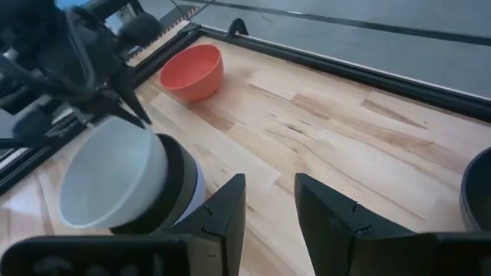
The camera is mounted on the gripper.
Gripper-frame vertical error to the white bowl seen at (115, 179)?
Down by 116 mm.
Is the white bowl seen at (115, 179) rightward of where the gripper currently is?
No.
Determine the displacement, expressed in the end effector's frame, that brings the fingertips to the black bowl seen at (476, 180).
Right by 224 mm; down by 73 mm; forward by 126 mm.
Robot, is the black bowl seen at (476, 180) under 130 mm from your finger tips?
No.
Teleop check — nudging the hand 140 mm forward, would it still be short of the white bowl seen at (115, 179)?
Yes.
